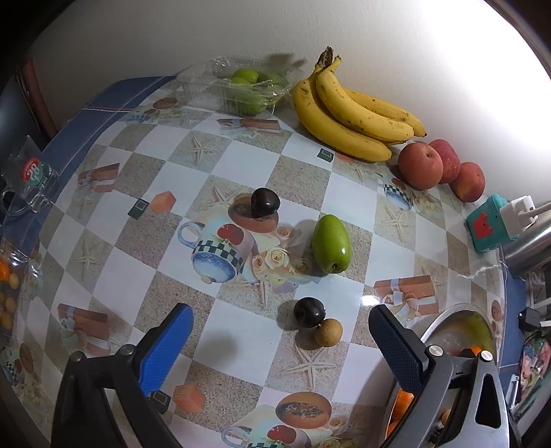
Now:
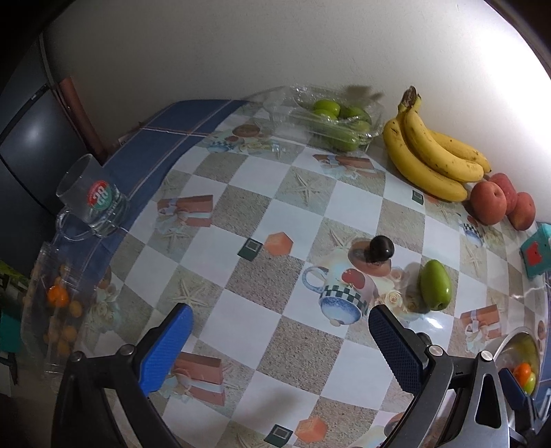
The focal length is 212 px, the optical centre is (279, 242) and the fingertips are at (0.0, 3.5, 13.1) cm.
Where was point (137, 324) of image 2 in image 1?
[53, 287]
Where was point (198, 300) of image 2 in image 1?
[94, 259]
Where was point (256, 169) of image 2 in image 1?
[159, 135]
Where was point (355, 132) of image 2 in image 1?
[262, 94]
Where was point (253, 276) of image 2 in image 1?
[137, 233]
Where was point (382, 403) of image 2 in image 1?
[267, 378]
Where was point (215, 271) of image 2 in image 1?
[109, 231]
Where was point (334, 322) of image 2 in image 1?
[206, 279]
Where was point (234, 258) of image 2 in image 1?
[124, 218]
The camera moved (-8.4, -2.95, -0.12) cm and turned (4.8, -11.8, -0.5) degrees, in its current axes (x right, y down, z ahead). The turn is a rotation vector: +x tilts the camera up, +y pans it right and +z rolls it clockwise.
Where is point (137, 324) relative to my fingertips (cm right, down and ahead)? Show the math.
Match in image 1: (53, 287)
Lens distortion: too large to triangulate
Depth ≈ 19.6 cm
Right of the camera ≈ -16.8 cm
Down from the camera ≈ 9.7 cm
Offset = (right, down, depth) - fingertips = (-16.8, 9.7, 19.6) - (0.0, 3.5, 13.1) = (-16.8, 6.2, 6.5) cm
Would the fingertips close on that exact spot? no
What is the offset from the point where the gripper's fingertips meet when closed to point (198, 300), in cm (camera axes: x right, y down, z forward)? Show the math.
Match in image 1: (94, 259)
Lens distortion: too large to triangulate
Depth ≈ 21.0 cm
Right of the camera ≈ -8.7 cm
Down from the camera ≈ 6.2 cm
Offset = (right, down, depth) - fingertips = (-8.7, 6.2, 21.0) - (0.0, 3.5, 13.1) = (-8.7, 2.7, 7.9) cm
Would the fingertips close on that exact spot? no
